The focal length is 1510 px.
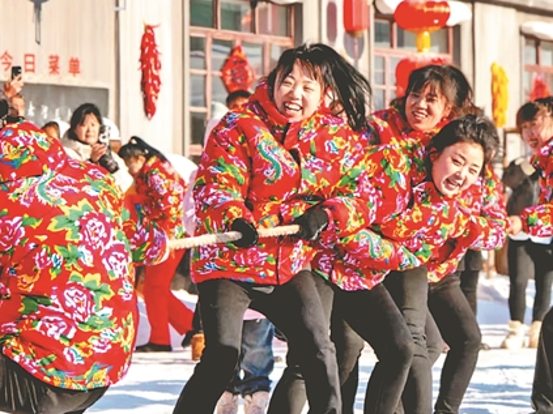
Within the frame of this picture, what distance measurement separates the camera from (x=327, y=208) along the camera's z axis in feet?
18.2

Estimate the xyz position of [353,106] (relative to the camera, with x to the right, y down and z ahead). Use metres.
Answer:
(0.30, -0.39, 5.88)

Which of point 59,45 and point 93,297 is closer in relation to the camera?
point 93,297

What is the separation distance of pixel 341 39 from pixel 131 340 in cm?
1340

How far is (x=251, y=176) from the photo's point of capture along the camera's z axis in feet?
18.2

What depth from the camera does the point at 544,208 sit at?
683 centimetres

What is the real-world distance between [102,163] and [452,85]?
4.36 meters

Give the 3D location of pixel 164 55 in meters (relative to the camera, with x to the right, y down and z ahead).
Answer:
(-1.14, -1.54, 15.23)

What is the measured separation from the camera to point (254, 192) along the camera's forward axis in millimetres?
5558

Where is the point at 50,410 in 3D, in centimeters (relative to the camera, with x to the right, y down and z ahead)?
(-68, 61, 451)

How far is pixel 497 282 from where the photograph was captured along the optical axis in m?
16.4

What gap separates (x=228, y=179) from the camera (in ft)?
18.1

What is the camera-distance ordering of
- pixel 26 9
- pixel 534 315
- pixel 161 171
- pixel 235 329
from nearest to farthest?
pixel 235 329 < pixel 161 171 < pixel 534 315 < pixel 26 9

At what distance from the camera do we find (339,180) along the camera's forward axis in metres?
5.66

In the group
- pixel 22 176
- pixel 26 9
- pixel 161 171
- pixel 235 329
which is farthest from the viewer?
pixel 26 9

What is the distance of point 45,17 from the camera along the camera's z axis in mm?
13967

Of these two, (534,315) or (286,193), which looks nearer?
(286,193)

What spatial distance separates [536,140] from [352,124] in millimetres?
1600

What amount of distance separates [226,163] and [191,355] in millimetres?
5146

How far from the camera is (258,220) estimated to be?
5508 mm

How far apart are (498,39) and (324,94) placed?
15.2m

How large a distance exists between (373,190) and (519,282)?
619 centimetres

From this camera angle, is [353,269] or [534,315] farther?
[534,315]
